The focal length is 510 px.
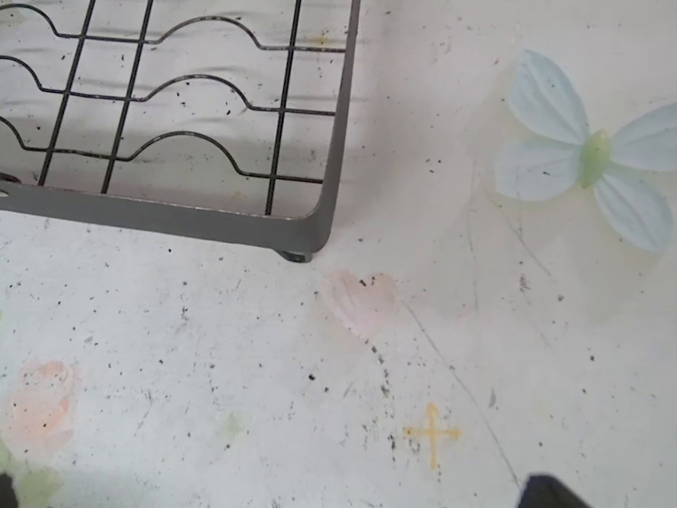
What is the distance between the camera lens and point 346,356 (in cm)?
26.0

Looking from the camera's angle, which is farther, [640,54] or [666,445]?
[640,54]

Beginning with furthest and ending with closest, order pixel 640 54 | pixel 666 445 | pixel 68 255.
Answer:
pixel 640 54, pixel 68 255, pixel 666 445

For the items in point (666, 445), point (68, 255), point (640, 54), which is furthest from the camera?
point (640, 54)

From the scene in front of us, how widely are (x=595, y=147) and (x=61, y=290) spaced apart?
11.62 inches

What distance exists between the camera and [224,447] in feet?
0.825

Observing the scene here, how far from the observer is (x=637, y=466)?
0.819ft

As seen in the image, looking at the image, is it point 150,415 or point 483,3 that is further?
point 483,3

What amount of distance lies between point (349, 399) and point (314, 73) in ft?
0.515

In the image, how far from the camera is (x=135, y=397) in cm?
25.7

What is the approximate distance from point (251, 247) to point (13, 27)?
19.9 centimetres

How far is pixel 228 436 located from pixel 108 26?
226 millimetres

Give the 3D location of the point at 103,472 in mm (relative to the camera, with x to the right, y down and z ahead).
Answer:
(-118, 102, 249)

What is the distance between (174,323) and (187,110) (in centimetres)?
10.8

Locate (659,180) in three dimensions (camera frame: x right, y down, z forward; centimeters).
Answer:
(15.7, -3.6, 27.9)

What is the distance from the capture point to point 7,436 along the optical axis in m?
0.253

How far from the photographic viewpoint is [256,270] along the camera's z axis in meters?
0.270

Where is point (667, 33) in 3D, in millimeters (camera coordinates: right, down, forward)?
(175, -113, 297)

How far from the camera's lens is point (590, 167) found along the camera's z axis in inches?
11.06

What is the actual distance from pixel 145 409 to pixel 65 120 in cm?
15.5

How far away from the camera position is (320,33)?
275mm

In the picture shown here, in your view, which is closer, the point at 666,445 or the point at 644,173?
the point at 666,445

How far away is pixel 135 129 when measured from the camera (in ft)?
0.877
